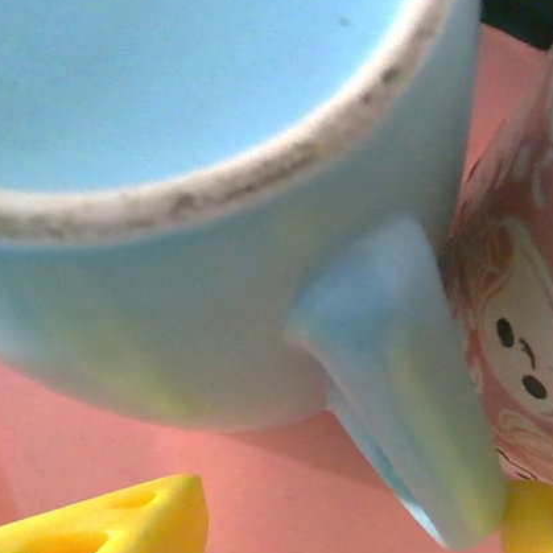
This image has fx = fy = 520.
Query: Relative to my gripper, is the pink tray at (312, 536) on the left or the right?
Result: left
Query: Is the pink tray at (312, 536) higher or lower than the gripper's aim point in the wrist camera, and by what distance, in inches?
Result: 1.2 inches down
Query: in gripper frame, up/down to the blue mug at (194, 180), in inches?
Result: 2.5 inches up
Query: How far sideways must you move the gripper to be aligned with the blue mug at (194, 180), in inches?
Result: 0.5 inches to the left
